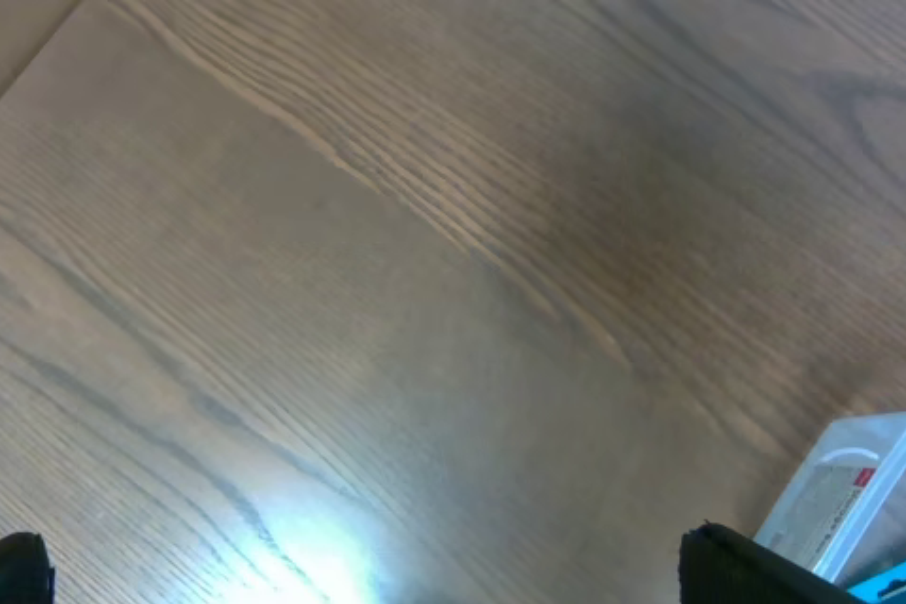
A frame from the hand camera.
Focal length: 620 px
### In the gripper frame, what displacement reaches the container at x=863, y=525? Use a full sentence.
The TCP reaches the container at x=863, y=525 after a tool-frame translation of 23.9 cm to the right, 14.4 cm down and 16.1 cm forward.

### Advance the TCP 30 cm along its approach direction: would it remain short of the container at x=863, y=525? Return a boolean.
false

